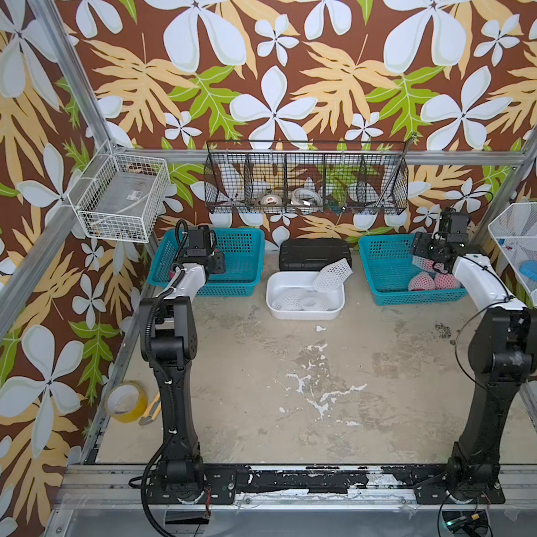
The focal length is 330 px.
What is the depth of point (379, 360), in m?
0.96
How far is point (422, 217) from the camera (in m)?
1.14
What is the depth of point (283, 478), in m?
0.77
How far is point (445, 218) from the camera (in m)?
0.78
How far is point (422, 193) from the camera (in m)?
1.07
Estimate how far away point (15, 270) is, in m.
0.62
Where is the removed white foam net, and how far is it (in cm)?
(292, 300), 101.0 cm
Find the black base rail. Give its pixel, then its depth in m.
(258, 482), 0.766 m
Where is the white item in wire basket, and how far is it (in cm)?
(302, 196), 101.0 cm
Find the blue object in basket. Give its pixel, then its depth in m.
(531, 270), 0.807 m
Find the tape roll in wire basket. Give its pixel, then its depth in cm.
(270, 198), 98.1 cm
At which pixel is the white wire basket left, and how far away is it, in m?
(115, 196), 0.871 m
